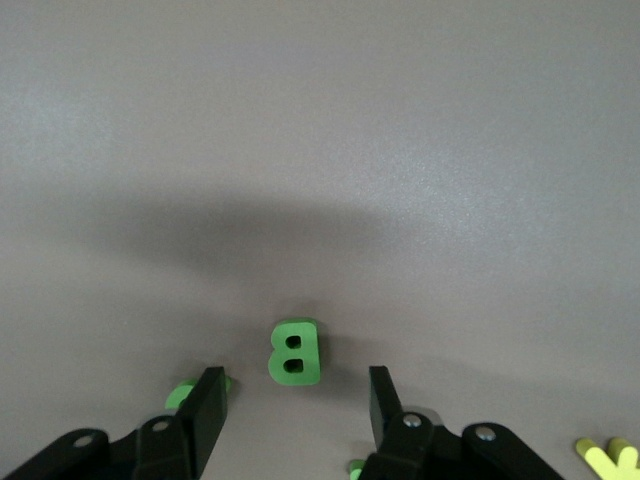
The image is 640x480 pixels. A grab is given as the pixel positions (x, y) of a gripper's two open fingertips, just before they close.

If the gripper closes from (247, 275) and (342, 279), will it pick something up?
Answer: No

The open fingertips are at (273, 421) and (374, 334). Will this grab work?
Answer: No

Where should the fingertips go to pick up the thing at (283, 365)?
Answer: [[248, 349], [342, 351]]

